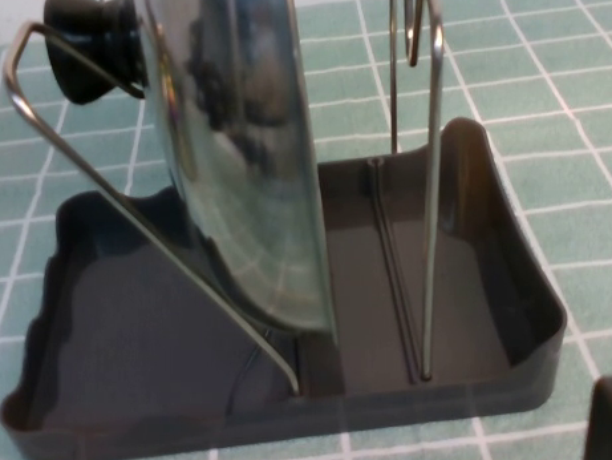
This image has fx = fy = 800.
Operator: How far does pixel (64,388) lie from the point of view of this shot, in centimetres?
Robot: 41.1 centimetres
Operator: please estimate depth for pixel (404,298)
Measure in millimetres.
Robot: 435 millimetres
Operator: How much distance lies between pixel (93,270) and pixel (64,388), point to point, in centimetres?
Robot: 8.2 centimetres
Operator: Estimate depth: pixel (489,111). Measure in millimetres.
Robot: 562 millimetres
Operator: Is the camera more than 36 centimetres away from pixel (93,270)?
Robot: yes
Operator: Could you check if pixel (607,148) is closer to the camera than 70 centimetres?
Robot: yes
